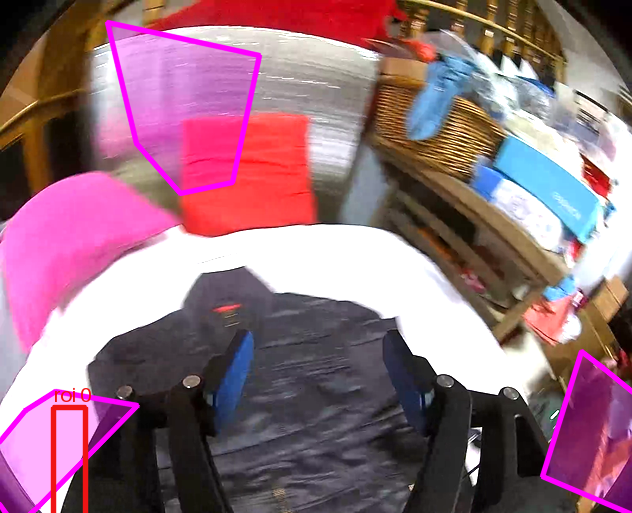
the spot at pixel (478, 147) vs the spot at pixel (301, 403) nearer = spot at pixel (301, 403)
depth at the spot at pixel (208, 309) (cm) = 37.6
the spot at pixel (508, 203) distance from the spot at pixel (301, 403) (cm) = 58.8
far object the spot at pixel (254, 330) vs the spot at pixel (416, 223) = spot at pixel (416, 223)
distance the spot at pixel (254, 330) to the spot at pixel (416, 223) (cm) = 94.5
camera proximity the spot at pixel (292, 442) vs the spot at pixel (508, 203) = spot at pixel (292, 442)
